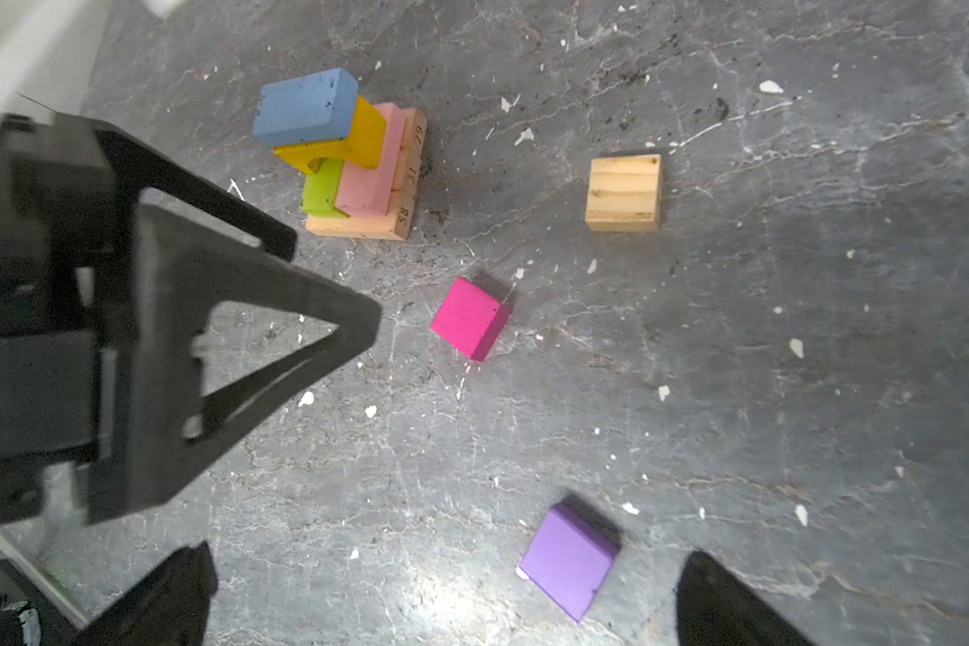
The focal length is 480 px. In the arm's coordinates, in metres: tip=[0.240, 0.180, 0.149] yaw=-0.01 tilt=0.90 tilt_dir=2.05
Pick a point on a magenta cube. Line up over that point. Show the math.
Magenta cube: at (470, 319)
Where the gripper would land: (601, 504)
Error right in the picture ≈ -0.052 m
Error up in the picture ≈ 0.080 m
Picture right, in the arm's axes = (cos(yaw), sin(yaw)) = (cos(-0.01), sin(-0.01)) = (1.000, -0.010)
Picture up, in the arm's axes = (-sin(yaw), cos(yaw)) = (0.010, 1.000)
Move = error right × picture right + error up × picture up = -0.052 × (1.000, -0.010) + 0.080 × (0.010, 1.000) = (-0.051, 0.081) m
New position = tip + move = (0.240, 0.180) + (-0.051, 0.081) = (0.189, 0.261) m
Length of the move = √((-0.051)² + 0.081²) = 0.096 m
Already lined up (within 0.02 m)? 0.096 ≥ 0.02, so no
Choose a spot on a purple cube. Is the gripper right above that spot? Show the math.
Purple cube: at (566, 563)
Where the gripper would land: (601, 504)
Error right in the picture ≈ -0.012 m
Error up in the picture ≈ -0.020 m
Picture right, in the arm's axes = (cos(yaw), sin(yaw)) = (cos(-0.01), sin(-0.01)) = (1.000, -0.010)
Picture up, in the arm's axes = (-sin(yaw), cos(yaw)) = (0.010, 1.000)
Move = error right × picture right + error up × picture up = -0.012 × (1.000, -0.010) + (-0.020) × (0.010, 1.000) = (-0.012, -0.020) m
New position = tip + move = (0.240, 0.180) + (-0.012, -0.020) = (0.228, 0.160) m
Length of the move = √((-0.012)² + (-0.020)²) = 0.023 m
Lined up (within 0.02 m)? 0.023 ≥ 0.02, so no
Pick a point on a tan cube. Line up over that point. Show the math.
Tan cube: at (624, 180)
Where the gripper would land: (601, 504)
Error right in the picture ≈ 0.028 m
Error up in the picture ≈ 0.129 m
Picture right, in the arm's axes = (cos(yaw), sin(yaw)) = (cos(-0.01), sin(-0.01)) = (1.000, -0.010)
Picture up, in the arm's axes = (-sin(yaw), cos(yaw)) = (0.010, 1.000)
Move = error right × picture right + error up × picture up = 0.028 × (1.000, -0.010) + 0.129 × (0.010, 1.000) = (0.029, 0.129) m
New position = tip + move = (0.240, 0.180) + (0.029, 0.129) = (0.269, 0.309) m
Length of the move = √(0.029² + 0.129²) = 0.132 m
Already lined up (within 0.02 m)? 0.132 ≥ 0.02, so no
